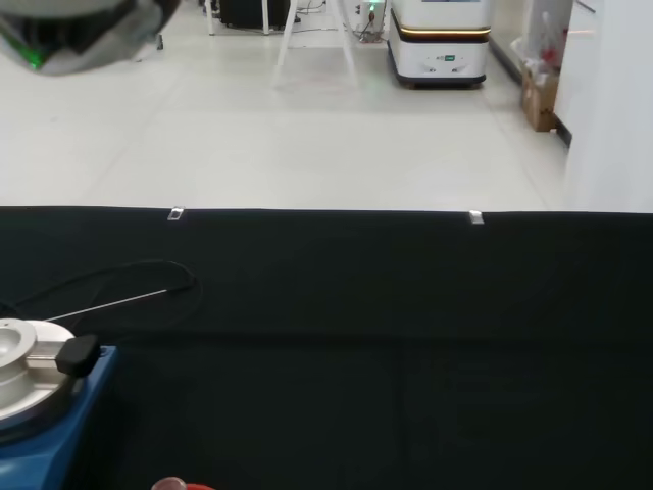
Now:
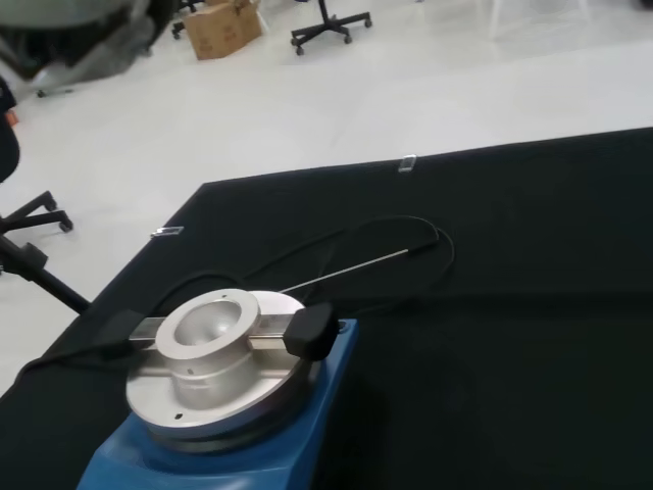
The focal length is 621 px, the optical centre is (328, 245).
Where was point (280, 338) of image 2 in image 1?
[52, 360]
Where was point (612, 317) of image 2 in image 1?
[301, 350]
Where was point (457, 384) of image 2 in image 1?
[189, 396]
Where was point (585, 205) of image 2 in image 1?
[301, 266]
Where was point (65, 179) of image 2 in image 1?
out of view
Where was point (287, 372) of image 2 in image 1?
[55, 385]
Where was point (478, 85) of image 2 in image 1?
[258, 128]
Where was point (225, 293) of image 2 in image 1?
[8, 322]
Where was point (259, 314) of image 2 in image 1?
[36, 341]
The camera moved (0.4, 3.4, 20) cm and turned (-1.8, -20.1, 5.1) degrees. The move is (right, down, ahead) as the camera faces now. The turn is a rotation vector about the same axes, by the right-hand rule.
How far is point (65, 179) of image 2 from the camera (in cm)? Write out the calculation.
Same point in image 1: out of view, so can't triangulate
Estimated depth ≈ 328.0 cm
